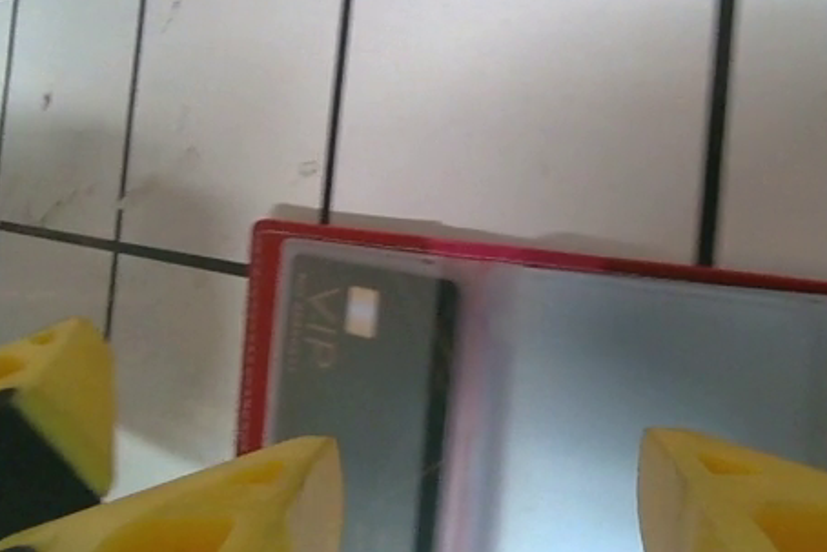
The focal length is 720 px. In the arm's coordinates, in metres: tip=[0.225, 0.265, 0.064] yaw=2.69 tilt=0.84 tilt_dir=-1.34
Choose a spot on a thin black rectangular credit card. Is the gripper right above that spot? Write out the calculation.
Thin black rectangular credit card: pixel (368, 330)
Spot straight below the gripper: (643, 421)
Offset right in the image ≈ -0.064 m
Offset up in the image ≈ 0.017 m
Image right, in the arm's axes = (cos(yaw), sin(yaw)) = (cos(2.69), sin(2.69)) = (-0.900, 0.436)
Image up, in the arm's axes = (-sin(yaw), cos(yaw)) = (-0.436, -0.900)
Move = offset right × image right + offset up × image up = -0.064 × (-0.900, 0.436) + 0.017 × (-0.436, -0.900) = (0.050, -0.043) m
New position = tip + move = (0.225, 0.265) + (0.050, -0.043) = (0.275, 0.222) m
Distance to move = √(0.050² + (-0.043)²) = 0.066 m
Lined up (within 0.02 m)? 0.066 ≥ 0.02, so no
